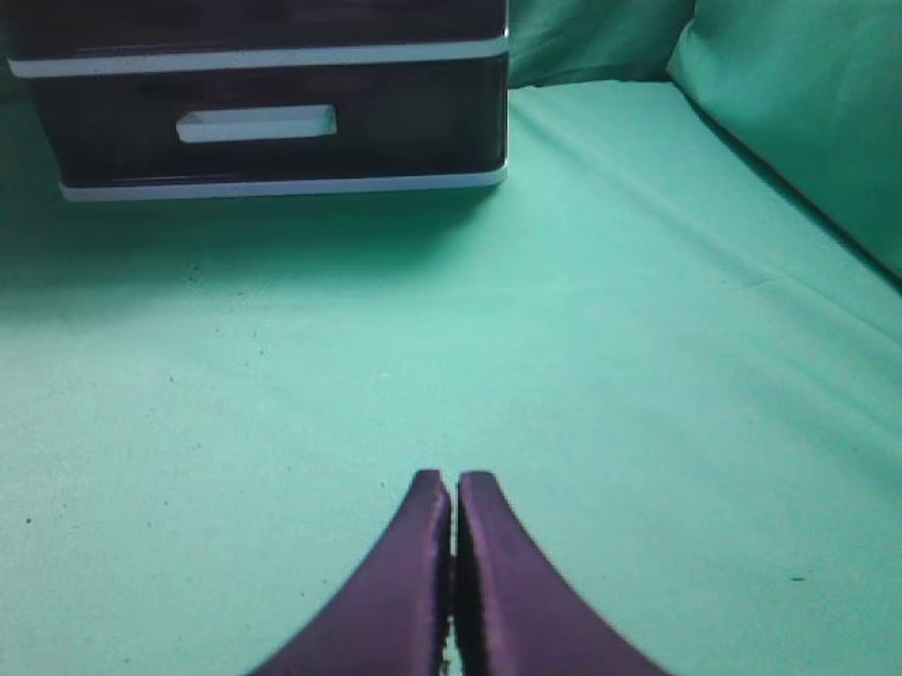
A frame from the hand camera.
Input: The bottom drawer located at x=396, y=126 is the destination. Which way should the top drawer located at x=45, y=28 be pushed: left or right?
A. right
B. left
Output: A. right
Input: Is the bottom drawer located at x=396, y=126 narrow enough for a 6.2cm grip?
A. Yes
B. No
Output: B. No
